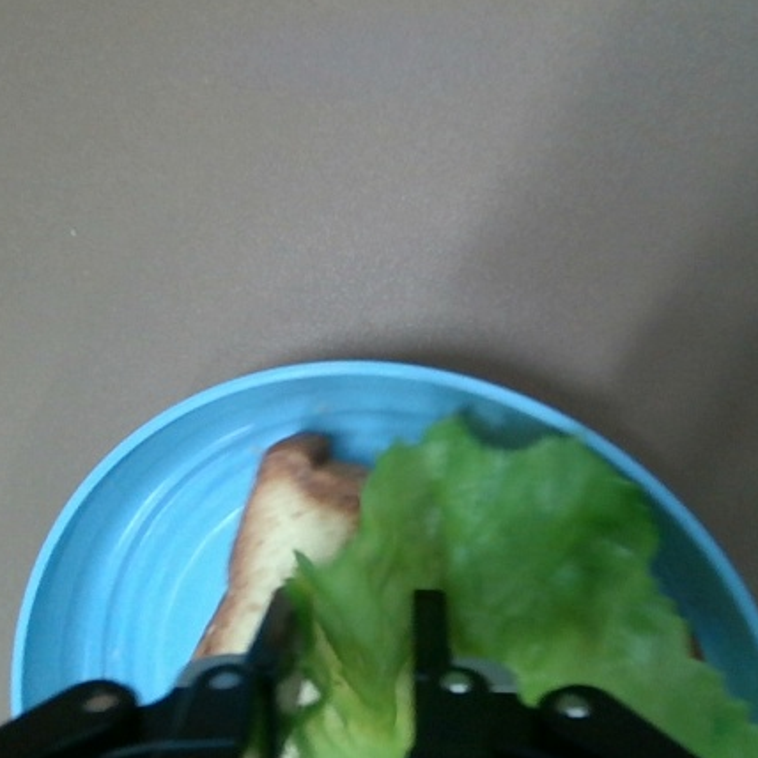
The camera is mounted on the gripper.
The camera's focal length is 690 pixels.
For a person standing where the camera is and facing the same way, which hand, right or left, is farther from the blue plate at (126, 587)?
right
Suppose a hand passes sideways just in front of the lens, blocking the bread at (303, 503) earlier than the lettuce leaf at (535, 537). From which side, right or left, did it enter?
left
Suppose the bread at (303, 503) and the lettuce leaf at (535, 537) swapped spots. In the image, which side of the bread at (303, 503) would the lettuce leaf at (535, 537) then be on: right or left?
left
